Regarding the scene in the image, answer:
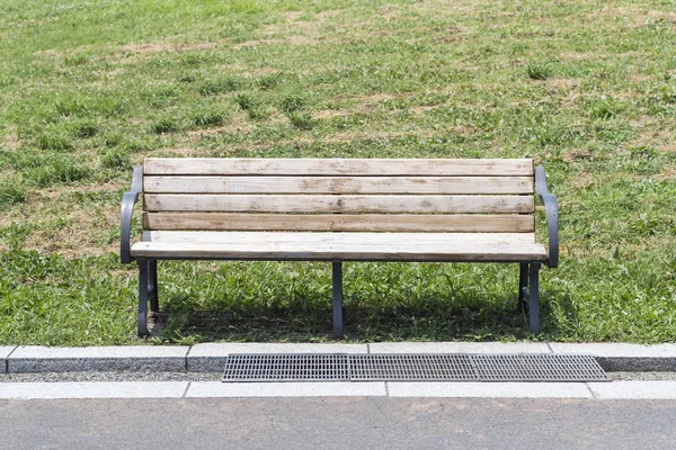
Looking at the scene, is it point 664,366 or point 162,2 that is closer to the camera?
point 664,366

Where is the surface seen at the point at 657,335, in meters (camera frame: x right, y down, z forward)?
(1.83, 0.64, 5.41)

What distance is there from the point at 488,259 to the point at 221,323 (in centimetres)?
171

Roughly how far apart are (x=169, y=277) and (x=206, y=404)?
80.5 inches

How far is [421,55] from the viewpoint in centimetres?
1372

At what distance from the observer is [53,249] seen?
24.7 ft

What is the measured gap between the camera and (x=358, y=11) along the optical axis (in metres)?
17.4

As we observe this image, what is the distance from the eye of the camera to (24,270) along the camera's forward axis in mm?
6789

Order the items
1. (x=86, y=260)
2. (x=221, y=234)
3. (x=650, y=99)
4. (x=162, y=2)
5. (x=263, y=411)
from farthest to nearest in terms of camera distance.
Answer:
(x=162, y=2), (x=650, y=99), (x=86, y=260), (x=221, y=234), (x=263, y=411)

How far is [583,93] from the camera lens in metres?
11.3

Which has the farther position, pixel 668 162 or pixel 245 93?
pixel 245 93

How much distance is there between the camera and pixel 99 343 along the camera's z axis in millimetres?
5414

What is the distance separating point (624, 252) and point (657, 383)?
7.59 feet

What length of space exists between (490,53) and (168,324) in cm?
902

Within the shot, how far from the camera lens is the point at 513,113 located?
422 inches

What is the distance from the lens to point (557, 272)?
6.67 meters

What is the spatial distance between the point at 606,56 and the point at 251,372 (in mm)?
9354

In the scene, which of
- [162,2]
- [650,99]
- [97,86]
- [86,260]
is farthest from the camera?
[162,2]

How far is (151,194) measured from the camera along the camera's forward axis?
19.5 feet

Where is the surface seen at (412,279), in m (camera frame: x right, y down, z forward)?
(0.51, 0.38, 6.49)

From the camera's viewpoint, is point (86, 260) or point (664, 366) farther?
point (86, 260)

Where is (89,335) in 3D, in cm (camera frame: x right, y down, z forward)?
(-144, 64, 548)

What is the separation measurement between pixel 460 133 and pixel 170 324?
5.46 metres
